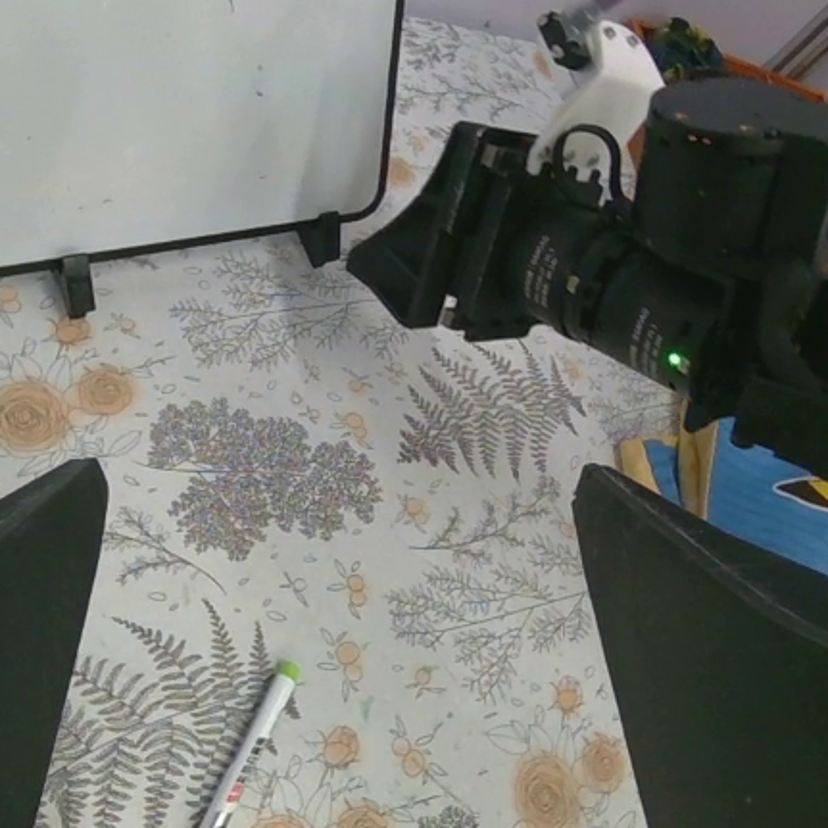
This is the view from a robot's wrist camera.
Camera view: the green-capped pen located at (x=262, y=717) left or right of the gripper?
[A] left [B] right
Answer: A
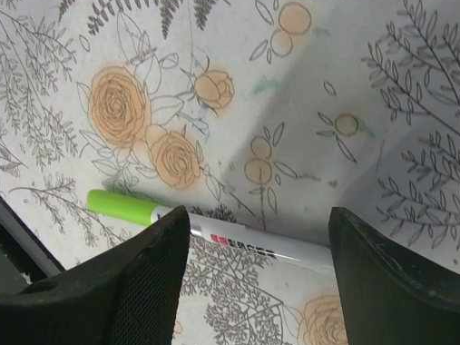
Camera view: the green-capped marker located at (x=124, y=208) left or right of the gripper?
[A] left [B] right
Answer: A
